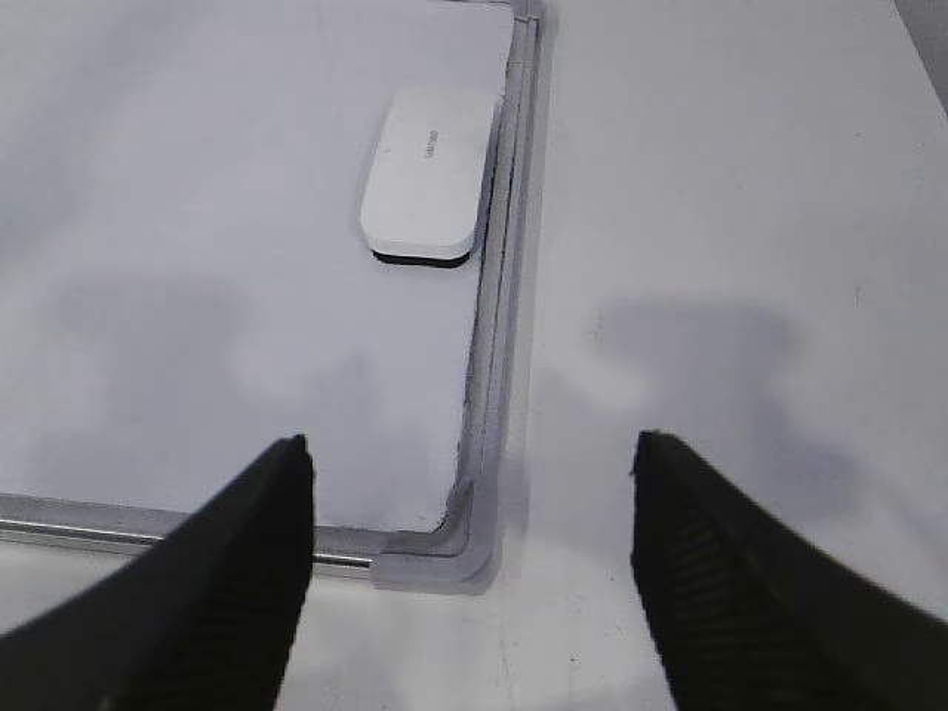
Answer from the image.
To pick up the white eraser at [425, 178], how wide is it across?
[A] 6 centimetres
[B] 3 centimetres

[A] 6 centimetres

